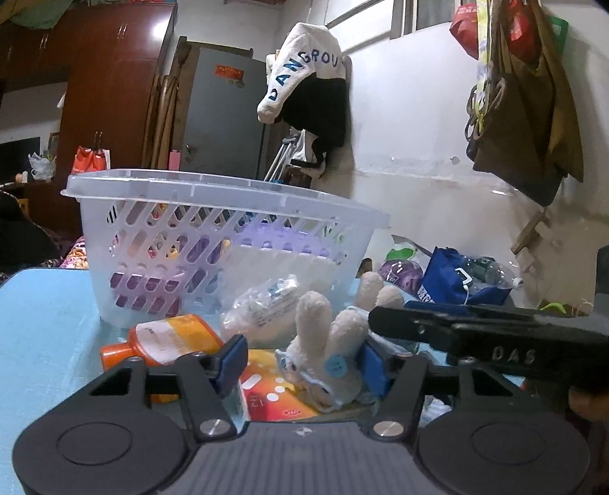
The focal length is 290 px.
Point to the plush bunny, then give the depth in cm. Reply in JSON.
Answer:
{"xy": [328, 348], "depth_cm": 14.7}

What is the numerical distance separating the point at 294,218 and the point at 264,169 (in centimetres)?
276.3

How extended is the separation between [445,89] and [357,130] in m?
0.554

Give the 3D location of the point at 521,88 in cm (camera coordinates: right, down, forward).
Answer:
(48.7, -37.5, 45.5)

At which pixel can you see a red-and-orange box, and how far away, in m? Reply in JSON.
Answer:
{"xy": [273, 392], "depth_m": 0.160}

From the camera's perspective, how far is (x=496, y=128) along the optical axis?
0.487m

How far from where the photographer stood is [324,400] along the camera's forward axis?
5.80 inches

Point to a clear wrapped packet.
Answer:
[261,309]

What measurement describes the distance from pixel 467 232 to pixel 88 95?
267.9 centimetres

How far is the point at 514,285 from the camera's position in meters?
0.582

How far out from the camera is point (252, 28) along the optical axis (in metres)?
2.508

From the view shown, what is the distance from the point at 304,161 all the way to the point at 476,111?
112.1 cm

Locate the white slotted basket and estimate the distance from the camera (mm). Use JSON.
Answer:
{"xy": [206, 246], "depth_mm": 218}

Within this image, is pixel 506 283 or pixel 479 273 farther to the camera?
pixel 479 273

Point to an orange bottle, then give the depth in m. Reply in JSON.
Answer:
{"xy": [171, 340], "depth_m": 0.163}

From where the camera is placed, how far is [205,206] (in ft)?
0.639

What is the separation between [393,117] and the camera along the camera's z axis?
1.146 meters

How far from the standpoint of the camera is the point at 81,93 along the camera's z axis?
1612mm

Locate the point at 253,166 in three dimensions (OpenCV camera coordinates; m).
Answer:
(-0.499, -0.805, 2.796)

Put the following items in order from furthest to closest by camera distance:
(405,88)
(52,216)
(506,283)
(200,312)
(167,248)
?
1. (52,216)
2. (405,88)
3. (506,283)
4. (200,312)
5. (167,248)

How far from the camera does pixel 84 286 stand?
27.1 cm

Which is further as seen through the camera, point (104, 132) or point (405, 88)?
point (104, 132)

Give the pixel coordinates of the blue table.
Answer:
(37, 328)
